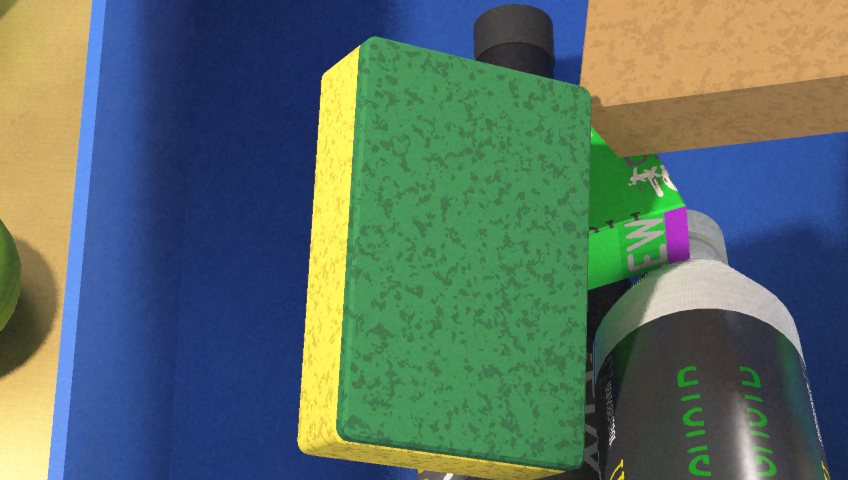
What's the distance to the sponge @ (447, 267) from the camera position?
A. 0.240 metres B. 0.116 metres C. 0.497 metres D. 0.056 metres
C
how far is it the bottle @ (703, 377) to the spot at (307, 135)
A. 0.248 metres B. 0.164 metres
A
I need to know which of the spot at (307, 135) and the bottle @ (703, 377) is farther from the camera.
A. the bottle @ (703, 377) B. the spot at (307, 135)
B
